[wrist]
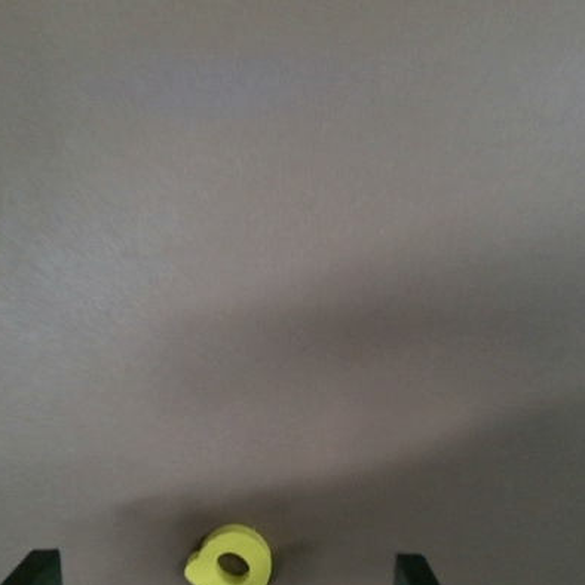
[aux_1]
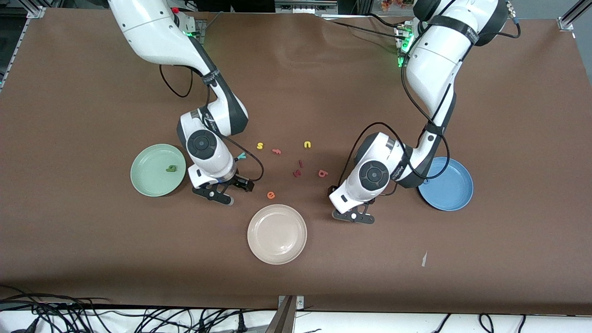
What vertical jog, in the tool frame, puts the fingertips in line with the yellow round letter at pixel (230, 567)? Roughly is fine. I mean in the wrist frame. 15 millimetres down.
